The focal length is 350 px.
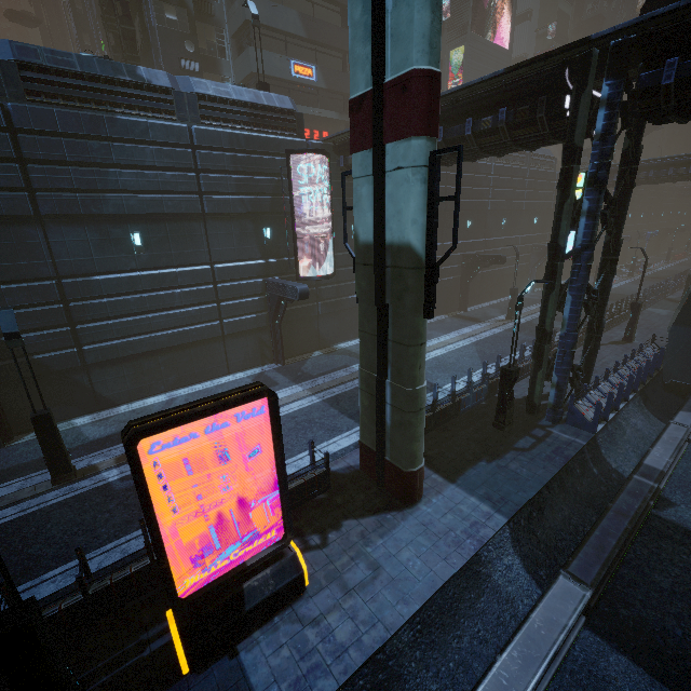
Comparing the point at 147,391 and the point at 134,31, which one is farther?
the point at 134,31

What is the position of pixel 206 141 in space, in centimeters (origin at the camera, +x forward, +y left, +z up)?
(1558, 626, 918)

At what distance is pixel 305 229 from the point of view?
19828 mm

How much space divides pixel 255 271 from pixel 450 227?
17040mm

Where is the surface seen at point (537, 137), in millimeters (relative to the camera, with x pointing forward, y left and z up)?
(12164, -6747, 7317)

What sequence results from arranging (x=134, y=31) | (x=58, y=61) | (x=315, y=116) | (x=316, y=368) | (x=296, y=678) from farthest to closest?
(x=315, y=116) → (x=134, y=31) → (x=316, y=368) → (x=58, y=61) → (x=296, y=678)

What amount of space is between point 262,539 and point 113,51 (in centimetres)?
3518

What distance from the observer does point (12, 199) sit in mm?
12297

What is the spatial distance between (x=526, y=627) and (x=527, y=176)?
35857mm

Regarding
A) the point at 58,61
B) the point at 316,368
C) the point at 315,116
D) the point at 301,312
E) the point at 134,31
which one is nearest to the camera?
the point at 58,61

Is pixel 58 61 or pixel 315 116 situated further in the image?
pixel 315 116

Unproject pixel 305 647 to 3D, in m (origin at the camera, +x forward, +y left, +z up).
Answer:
(6.57, 0.77, -5.74)

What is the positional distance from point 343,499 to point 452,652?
13.6 ft

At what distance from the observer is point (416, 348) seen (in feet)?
27.1

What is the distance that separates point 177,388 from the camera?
1769 cm

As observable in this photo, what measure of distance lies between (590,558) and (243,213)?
18511 millimetres

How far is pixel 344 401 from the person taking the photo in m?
15.7

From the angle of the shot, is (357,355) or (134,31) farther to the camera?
(134,31)

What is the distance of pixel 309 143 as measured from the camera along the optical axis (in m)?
18.6

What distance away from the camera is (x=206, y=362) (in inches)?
715

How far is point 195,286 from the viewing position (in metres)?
16.9

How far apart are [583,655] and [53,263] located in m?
20.2

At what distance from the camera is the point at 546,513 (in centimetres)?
1002
